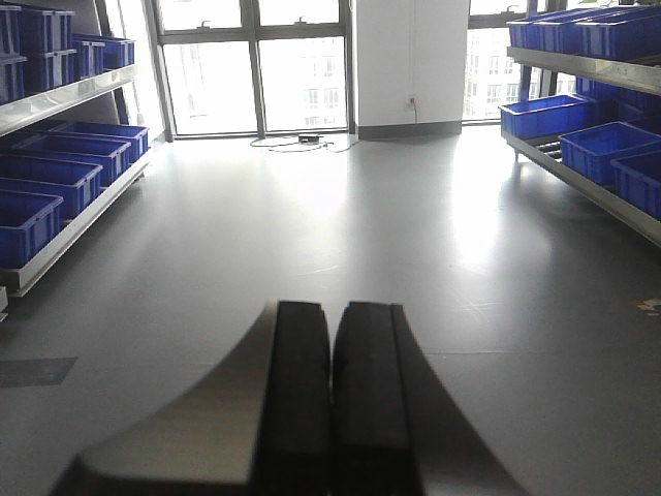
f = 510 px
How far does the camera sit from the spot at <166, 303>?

about 1945 millimeters

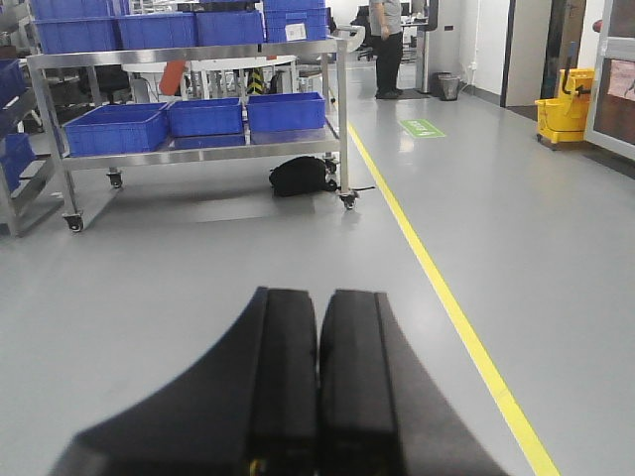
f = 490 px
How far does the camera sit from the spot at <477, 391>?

about 1362 millimeters

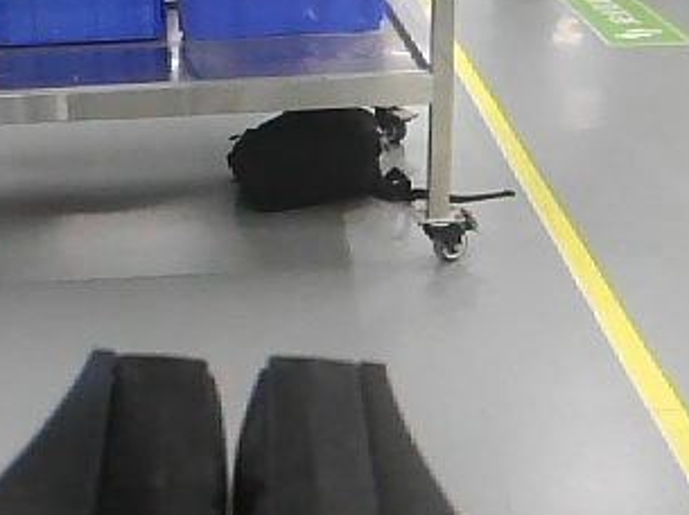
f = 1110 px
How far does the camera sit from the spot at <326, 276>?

about 2182 millimeters

